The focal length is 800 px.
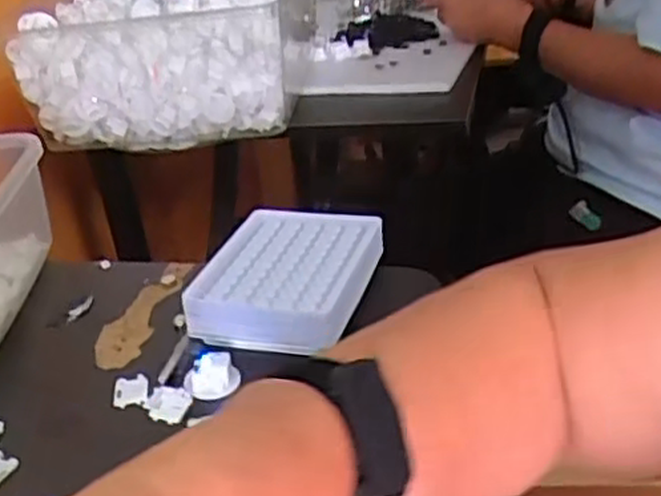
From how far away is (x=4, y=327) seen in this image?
1.767ft

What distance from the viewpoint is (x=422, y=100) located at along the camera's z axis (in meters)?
0.901

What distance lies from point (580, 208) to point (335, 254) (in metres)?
0.539

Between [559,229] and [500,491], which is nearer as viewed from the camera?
[500,491]

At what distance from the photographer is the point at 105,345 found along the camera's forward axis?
52.8 centimetres

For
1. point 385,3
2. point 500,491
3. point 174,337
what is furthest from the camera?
point 385,3

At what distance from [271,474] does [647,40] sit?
0.752 meters

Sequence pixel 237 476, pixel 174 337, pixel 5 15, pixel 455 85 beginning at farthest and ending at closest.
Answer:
1. pixel 455 85
2. pixel 5 15
3. pixel 174 337
4. pixel 237 476

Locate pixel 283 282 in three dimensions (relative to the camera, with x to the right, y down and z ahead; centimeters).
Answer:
(-3.0, 2.2, 51.4)

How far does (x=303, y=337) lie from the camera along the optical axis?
483 mm

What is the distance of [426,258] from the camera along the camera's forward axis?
1085mm

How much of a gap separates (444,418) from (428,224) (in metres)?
0.781

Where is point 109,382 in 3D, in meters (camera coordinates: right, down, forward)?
(-0.135, 0.082, 0.482)

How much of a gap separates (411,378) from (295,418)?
2.13 inches

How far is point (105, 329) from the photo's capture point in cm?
54.1

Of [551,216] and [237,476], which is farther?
[551,216]

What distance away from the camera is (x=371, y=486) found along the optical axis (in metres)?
0.249

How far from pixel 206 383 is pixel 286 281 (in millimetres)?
89

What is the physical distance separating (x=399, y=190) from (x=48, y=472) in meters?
0.648

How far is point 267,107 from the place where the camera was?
0.796 metres

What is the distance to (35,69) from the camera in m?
0.774

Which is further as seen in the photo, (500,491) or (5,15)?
(5,15)

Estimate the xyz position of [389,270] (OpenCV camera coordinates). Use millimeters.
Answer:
(41, 16, 571)
